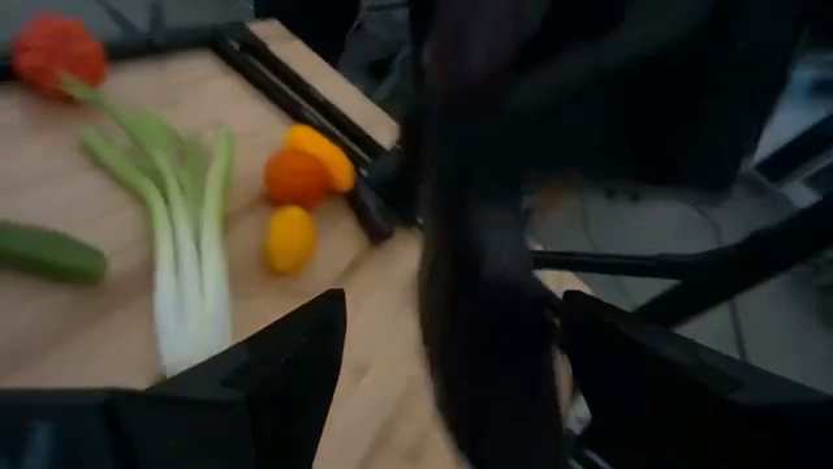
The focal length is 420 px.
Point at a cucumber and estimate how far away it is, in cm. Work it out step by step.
Location: (42, 252)
Edge pixels: (46, 276), (56, 230)
Size in pixels = sqrt((56 - 46)**2 + (276 - 230)**2) = 47 px
Actual size ~ 3.8 cm
Depth = focal length * actual size / size in pixels = 420 * 3.8 / 47 = 34.0 cm
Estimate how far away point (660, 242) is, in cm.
325.4
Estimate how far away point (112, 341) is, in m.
0.341
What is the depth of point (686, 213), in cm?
403.7
